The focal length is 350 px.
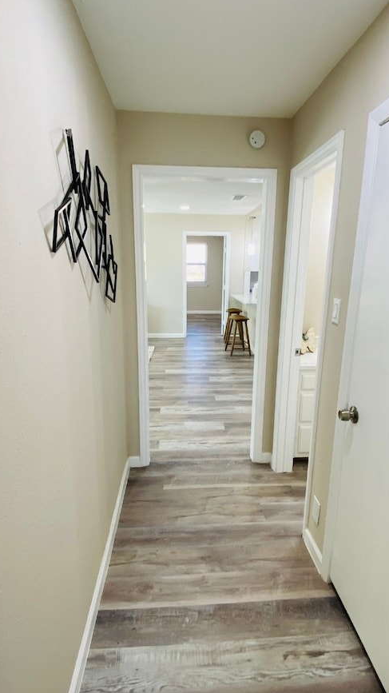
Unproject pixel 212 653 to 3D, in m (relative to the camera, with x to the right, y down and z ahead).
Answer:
(0.07, 1.24, 1.42)

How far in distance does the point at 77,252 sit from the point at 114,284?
0.81m

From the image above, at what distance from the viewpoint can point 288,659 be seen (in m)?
1.39

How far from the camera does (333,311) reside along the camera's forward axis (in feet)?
5.39

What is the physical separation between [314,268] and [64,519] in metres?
2.50

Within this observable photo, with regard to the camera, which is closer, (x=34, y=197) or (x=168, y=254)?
(x=34, y=197)

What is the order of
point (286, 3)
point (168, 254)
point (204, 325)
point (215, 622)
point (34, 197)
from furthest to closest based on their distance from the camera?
1. point (204, 325)
2. point (168, 254)
3. point (215, 622)
4. point (286, 3)
5. point (34, 197)

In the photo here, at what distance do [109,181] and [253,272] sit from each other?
4.86 meters

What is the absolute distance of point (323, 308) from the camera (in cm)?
173

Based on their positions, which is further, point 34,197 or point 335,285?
point 335,285

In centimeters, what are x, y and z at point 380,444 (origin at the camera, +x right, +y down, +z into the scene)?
(68, 36, 126)

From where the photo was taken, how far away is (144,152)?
219cm

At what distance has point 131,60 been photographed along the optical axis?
1.58 m

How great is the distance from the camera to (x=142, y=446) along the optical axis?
268 cm

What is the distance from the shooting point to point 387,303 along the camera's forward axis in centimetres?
121

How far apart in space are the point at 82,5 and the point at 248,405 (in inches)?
130

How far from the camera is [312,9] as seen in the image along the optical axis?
1.22 meters

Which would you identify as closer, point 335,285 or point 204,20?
point 204,20

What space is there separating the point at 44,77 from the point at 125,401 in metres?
1.88

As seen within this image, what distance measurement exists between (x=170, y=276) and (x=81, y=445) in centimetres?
577

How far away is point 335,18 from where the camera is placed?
4.15 feet

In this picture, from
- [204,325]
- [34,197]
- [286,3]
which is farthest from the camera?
[204,325]

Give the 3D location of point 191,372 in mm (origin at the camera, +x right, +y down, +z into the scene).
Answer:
(-36, 369, 4997)
